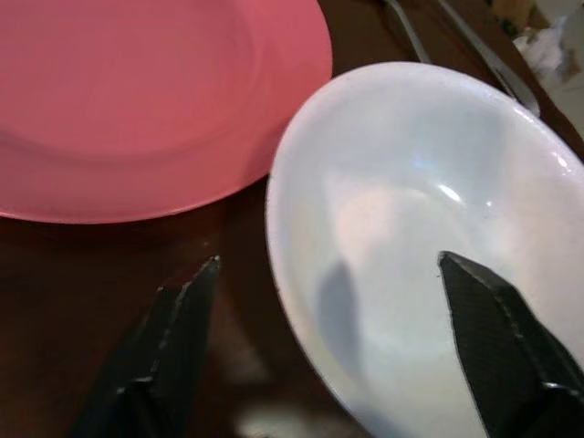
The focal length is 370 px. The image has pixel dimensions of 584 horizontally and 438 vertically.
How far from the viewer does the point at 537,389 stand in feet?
0.218

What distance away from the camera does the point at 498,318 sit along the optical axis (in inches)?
3.09

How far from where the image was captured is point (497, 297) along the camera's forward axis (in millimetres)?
81
